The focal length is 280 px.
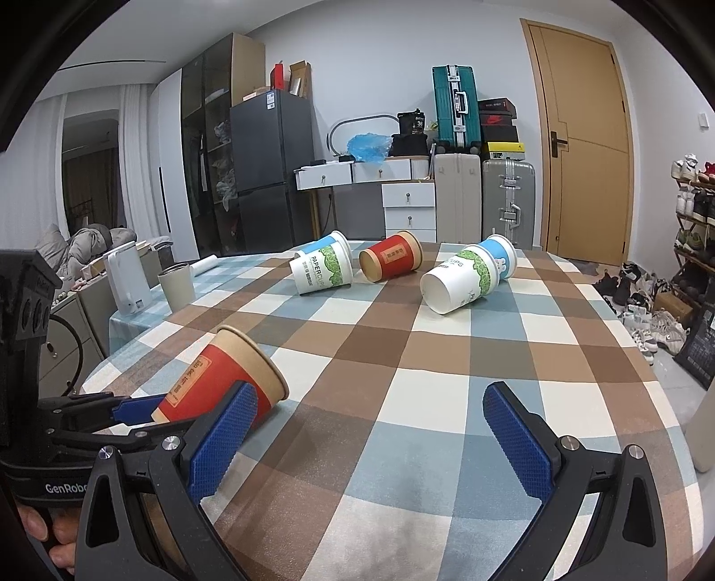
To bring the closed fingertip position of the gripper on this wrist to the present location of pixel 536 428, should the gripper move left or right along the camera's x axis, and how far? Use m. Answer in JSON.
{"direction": "right", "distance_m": 0.051}

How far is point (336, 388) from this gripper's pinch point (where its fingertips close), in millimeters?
118

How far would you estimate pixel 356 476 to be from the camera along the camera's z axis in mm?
156

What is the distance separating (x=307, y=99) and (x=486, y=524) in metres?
3.24

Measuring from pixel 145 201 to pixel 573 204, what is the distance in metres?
5.03

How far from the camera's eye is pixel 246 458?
16.7 centimetres

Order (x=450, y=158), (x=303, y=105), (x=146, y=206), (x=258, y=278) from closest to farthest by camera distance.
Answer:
(x=258, y=278)
(x=450, y=158)
(x=303, y=105)
(x=146, y=206)

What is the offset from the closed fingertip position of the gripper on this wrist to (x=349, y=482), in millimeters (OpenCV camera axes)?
(-15, 76, 23)

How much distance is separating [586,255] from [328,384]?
2614 mm

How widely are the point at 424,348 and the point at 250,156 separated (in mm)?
2787

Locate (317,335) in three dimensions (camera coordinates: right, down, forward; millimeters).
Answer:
(-63, 31, 320)

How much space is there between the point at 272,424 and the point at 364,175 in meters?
2.01

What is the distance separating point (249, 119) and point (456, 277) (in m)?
2.83

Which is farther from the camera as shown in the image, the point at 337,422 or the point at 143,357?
the point at 143,357

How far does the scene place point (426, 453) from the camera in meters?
0.17

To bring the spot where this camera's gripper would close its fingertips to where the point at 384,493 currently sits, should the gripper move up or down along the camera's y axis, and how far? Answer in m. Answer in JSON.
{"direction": "down", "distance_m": 0.079}

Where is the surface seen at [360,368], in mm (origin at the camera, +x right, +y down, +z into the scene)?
(-9, 58, 261)

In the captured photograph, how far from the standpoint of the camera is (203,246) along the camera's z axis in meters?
3.42

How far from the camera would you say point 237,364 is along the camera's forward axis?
0.17 meters

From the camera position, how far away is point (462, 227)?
1729 mm

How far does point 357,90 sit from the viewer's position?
2.06 meters

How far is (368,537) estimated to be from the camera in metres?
0.12

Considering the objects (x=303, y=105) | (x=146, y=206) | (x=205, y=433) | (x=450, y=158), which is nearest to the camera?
(x=205, y=433)

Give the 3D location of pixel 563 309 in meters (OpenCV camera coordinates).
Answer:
(0.284, 0.000, 0.331)

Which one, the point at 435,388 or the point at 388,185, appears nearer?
the point at 435,388

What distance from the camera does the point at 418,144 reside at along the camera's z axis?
5.568 ft

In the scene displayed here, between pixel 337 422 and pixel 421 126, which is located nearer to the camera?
pixel 337 422
